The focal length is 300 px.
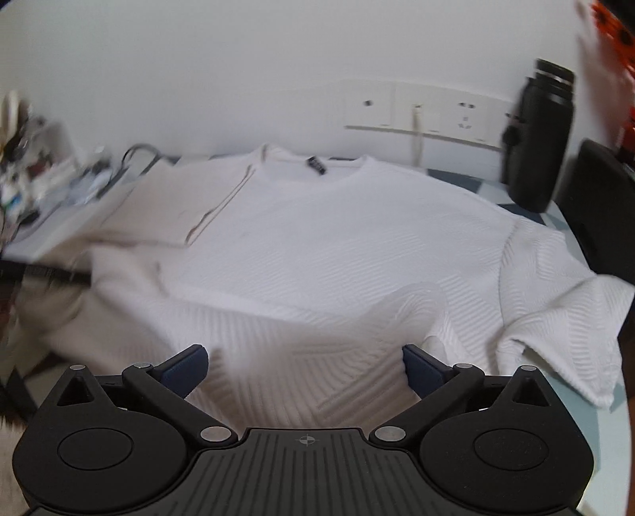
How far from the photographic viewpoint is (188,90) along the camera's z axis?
51.8cm

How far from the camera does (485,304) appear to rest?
0.268m

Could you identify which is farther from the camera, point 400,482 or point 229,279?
point 229,279

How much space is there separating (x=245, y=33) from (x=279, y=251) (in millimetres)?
442

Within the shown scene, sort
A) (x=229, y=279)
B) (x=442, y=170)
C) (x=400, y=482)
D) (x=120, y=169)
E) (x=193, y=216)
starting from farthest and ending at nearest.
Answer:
1. (x=120, y=169)
2. (x=442, y=170)
3. (x=193, y=216)
4. (x=229, y=279)
5. (x=400, y=482)

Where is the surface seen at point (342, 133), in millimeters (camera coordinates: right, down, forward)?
(56, -265, 507)

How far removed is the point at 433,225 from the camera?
0.348 metres

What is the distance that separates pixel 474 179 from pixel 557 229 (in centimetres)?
17.5

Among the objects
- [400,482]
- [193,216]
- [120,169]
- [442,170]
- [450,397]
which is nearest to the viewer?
[400,482]

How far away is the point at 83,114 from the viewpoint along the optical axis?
0.596 m

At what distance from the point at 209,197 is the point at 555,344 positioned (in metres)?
0.493

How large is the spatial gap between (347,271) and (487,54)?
0.430m

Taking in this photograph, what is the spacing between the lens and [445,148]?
0.456 m

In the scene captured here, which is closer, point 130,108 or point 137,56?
point 137,56

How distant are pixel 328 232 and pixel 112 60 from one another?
720mm

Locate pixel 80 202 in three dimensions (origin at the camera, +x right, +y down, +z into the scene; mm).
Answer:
(-564, -179, 544)

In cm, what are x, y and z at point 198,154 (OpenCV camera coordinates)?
(-27.2, -29.0, 62.8)

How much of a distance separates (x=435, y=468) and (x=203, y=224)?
391mm

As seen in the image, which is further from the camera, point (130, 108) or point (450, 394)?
point (130, 108)

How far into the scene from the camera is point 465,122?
0.409m

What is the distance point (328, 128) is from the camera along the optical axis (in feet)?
1.670

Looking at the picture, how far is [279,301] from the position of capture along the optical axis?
288 millimetres

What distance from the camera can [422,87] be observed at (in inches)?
15.69
